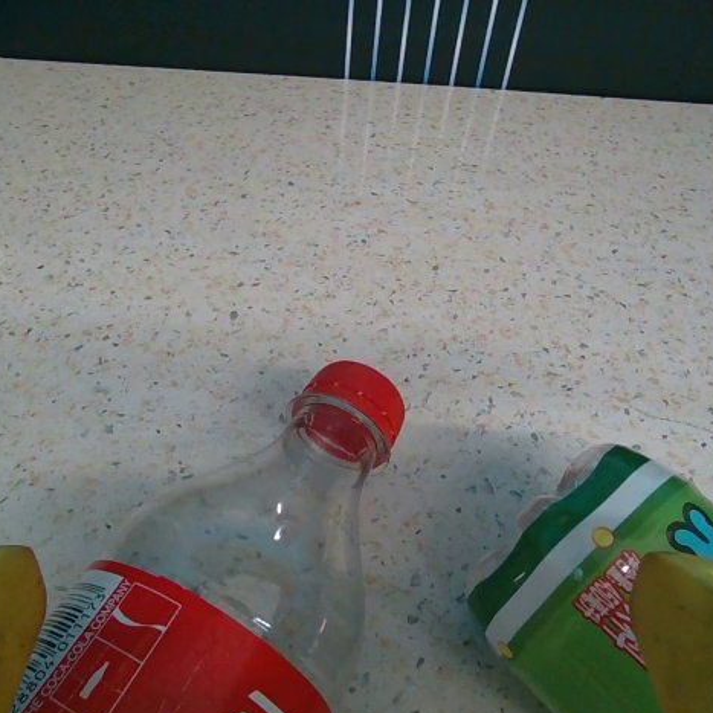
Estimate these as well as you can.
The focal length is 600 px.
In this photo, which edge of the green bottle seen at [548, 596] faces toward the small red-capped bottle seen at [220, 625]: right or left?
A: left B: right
A
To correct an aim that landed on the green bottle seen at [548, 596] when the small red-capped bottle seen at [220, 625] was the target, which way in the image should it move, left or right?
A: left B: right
A
